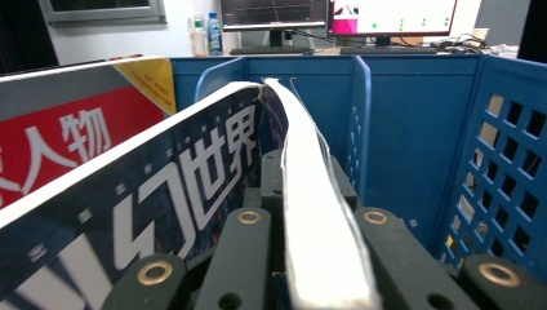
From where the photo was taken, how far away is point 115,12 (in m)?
1.290

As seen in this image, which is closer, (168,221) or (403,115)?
(168,221)

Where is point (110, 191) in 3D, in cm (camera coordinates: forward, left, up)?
(8.7, 5.1, -1.1)

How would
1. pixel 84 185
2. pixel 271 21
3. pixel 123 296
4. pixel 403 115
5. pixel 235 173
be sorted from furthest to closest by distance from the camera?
pixel 271 21 > pixel 403 115 > pixel 235 173 > pixel 84 185 > pixel 123 296

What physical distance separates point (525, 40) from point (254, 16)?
1.219 metres

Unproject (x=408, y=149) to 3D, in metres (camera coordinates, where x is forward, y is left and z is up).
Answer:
(0.215, -0.104, 0.005)

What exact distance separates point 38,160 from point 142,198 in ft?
0.248

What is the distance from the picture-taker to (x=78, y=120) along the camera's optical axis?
0.156 meters

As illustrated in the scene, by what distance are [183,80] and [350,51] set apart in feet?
4.462

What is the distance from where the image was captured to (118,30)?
1327 mm

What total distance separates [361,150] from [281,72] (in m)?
0.105

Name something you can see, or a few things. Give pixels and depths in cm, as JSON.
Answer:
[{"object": "dark magazine", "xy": [160, 199], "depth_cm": 10.9}, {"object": "red magazine", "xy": [71, 141], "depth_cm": 15.2}, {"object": "blue file rack", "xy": [413, 129], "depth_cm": 20.8}]

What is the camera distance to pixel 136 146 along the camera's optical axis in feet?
0.315

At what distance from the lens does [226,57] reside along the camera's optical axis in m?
0.212

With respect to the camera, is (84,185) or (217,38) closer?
(84,185)

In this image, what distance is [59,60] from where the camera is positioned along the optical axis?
4.746ft

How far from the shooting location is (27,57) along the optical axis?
1.189m

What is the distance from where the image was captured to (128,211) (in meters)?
0.094
